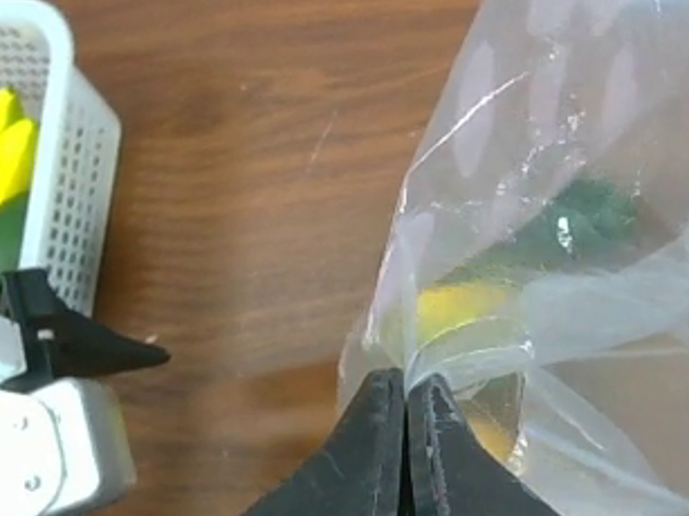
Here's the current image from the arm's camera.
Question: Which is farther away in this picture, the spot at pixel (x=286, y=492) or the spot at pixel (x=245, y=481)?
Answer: the spot at pixel (x=245, y=481)

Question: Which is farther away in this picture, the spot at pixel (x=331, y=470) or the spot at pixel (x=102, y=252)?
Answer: the spot at pixel (x=102, y=252)

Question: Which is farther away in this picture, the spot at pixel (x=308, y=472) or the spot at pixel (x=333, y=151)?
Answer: the spot at pixel (x=333, y=151)

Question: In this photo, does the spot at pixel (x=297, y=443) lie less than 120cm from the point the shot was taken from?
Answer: yes

